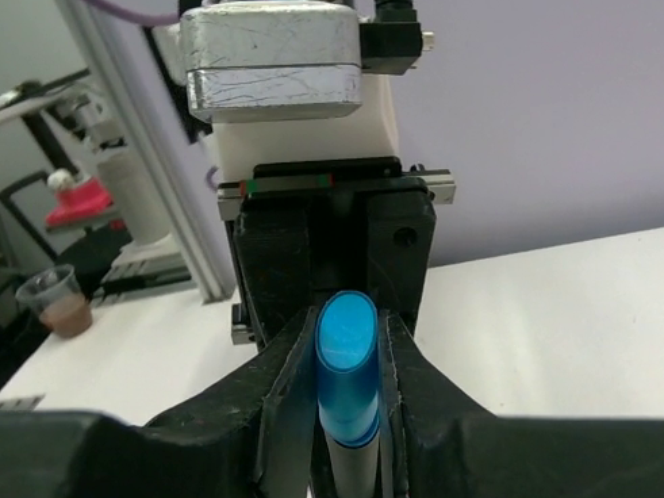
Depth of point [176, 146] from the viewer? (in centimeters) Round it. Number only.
77
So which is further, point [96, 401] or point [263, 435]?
point [96, 401]
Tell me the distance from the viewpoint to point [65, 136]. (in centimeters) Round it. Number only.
144
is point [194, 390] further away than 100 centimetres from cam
No
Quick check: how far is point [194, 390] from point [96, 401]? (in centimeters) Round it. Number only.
15
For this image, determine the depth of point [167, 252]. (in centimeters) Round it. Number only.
109
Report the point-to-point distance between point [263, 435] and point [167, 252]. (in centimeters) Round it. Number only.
108
